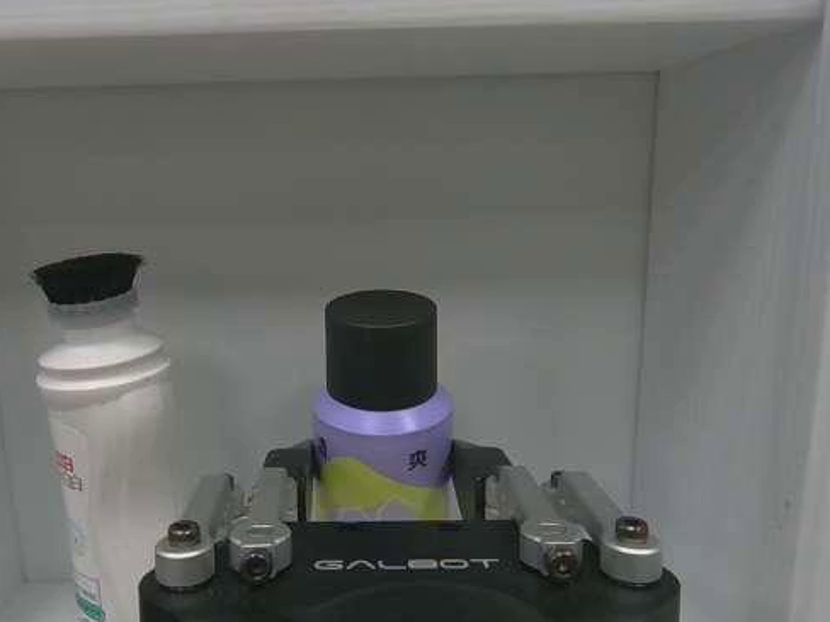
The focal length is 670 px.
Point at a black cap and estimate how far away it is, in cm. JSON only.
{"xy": [102, 276], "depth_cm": 20.0}
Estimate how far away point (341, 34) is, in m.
0.179
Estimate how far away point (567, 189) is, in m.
0.262
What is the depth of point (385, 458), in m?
0.206
